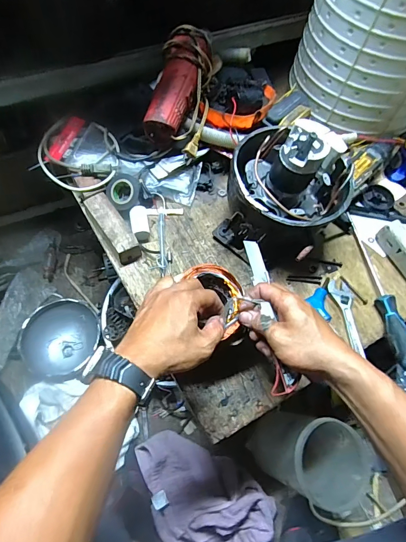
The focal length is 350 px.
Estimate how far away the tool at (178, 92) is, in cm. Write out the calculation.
Edges: (197, 27), (162, 146)
Actual size across the line of sight ≈ 21.3 cm
Size in the image = √((197 − 162)² + (146 − 27)²) = 124 px
Distance from the camera = focal length × actual size ÷ size in the image = 350 × 21.3 ÷ 124 = 60.1 cm
